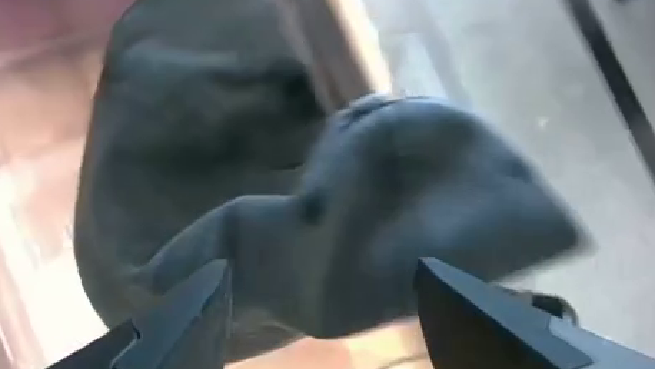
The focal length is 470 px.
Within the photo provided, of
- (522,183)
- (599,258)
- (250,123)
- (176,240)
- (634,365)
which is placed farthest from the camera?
(599,258)

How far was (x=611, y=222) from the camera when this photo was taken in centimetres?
130.9

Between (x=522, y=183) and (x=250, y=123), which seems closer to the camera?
(x=522, y=183)

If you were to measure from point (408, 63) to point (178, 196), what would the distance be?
1145 mm

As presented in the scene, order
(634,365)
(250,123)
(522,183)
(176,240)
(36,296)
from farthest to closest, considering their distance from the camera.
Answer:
1. (36,296)
2. (250,123)
3. (176,240)
4. (522,183)
5. (634,365)

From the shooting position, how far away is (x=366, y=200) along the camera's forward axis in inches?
5.52

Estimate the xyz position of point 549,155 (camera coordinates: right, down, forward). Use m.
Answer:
(0.591, -0.077, 1.299)

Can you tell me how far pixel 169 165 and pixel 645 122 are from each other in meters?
1.557

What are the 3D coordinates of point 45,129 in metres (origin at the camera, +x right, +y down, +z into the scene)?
(-0.155, -0.030, 0.245)

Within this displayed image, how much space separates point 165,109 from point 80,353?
0.427ft

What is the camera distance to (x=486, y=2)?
134.3cm

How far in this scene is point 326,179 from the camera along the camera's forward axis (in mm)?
143

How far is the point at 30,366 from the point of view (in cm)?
22.3

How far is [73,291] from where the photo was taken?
23.4 centimetres

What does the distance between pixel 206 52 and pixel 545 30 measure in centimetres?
140.9

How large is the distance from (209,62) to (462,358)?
0.141m

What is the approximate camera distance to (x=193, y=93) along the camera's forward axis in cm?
17.7

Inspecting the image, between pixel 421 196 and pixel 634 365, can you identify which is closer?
pixel 634 365

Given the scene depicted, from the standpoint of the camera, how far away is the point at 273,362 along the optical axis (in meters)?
0.253

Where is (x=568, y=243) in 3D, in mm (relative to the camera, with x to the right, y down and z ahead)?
(65, 16, 130)

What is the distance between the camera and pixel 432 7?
1298 millimetres

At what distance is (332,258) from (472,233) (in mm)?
40

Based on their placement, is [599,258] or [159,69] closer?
[159,69]
